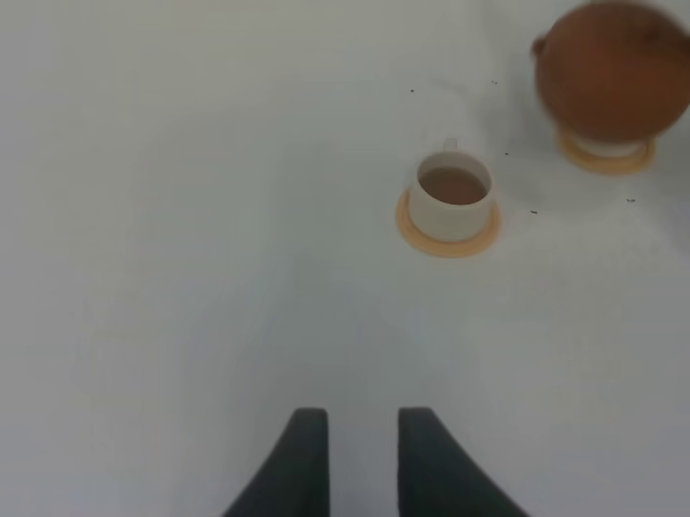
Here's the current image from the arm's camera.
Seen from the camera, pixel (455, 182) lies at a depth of 0.391 m.
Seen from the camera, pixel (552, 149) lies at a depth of 0.439 m.
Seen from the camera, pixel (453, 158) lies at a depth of 0.390 m.
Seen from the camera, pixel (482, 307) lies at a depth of 0.370 m.
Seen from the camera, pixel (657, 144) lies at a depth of 0.441 m.
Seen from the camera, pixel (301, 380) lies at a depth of 0.345 m.
